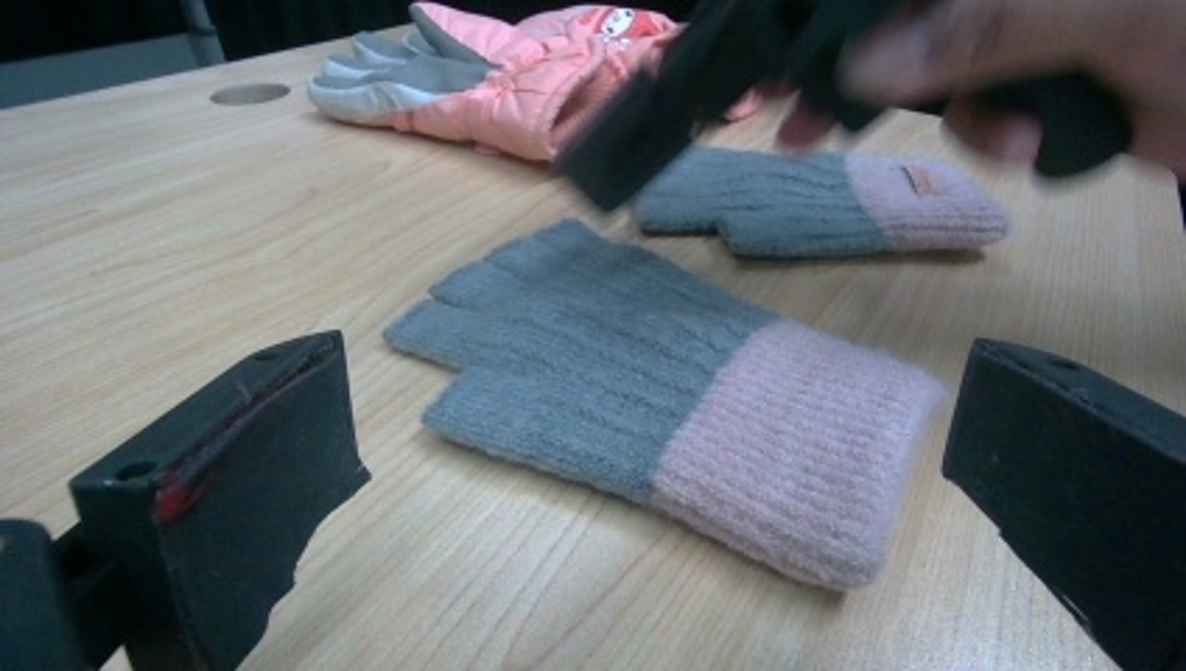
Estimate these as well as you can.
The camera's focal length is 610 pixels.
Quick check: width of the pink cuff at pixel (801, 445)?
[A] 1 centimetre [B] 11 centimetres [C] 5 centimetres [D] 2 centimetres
C

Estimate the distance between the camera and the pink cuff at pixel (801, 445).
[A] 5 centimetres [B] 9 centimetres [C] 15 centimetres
C

